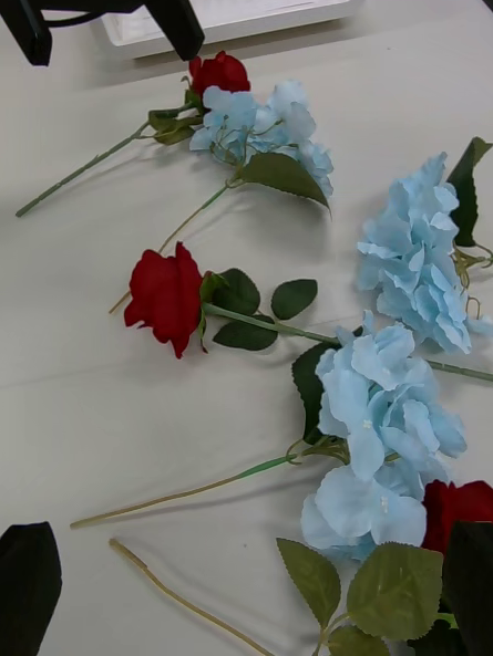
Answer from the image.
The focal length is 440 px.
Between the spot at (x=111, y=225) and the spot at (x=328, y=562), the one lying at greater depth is the spot at (x=111, y=225).
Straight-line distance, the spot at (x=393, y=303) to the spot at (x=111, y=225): 308 millimeters.
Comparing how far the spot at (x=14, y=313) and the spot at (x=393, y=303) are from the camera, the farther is the spot at (x=14, y=313).
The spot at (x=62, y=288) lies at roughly 441 millimeters from the camera.
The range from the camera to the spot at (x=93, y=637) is 299 millimeters.
